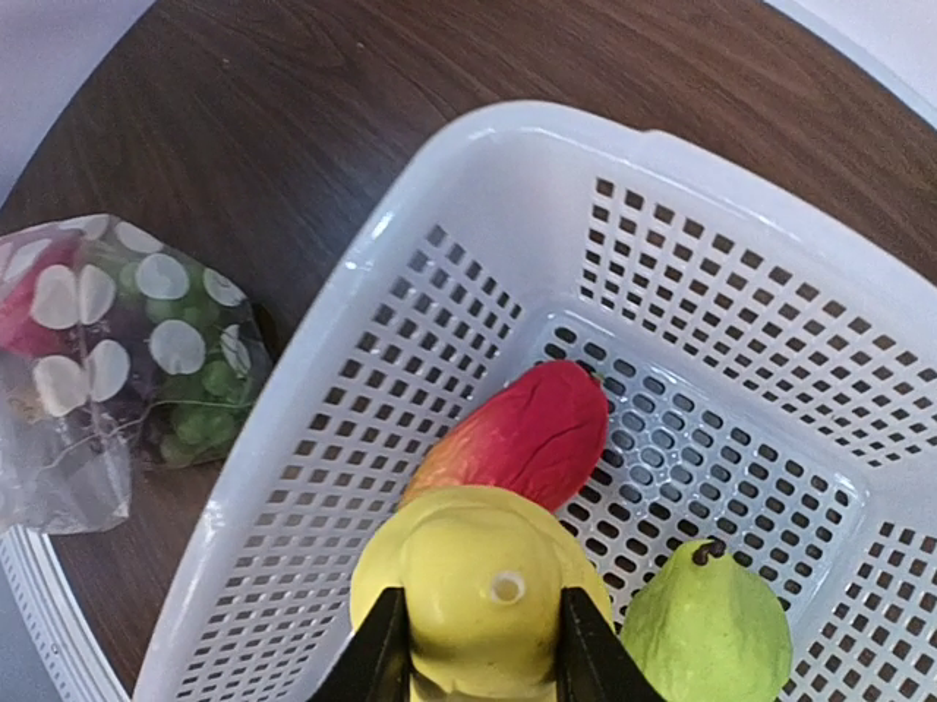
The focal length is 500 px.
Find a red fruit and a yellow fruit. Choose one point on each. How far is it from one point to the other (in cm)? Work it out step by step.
Red fruit: pixel (532, 442), depth: about 17.4 cm
Yellow fruit: pixel (483, 562), depth: about 8.3 cm
Difference across the image: about 1.9 cm
Depth difference = 17.4 - 8.3 = 9.1 cm
Total distance = sqrt(difference across the image^2 + depth difference^2) = sqrt(1.9^2 + 9.1^2) = 9.3 cm
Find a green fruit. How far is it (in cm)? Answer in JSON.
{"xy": [704, 632], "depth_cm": 12.9}
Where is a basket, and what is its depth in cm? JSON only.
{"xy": [759, 344], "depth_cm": 16.8}
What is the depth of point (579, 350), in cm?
22.5
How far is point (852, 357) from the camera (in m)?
0.137
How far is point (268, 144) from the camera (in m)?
0.306
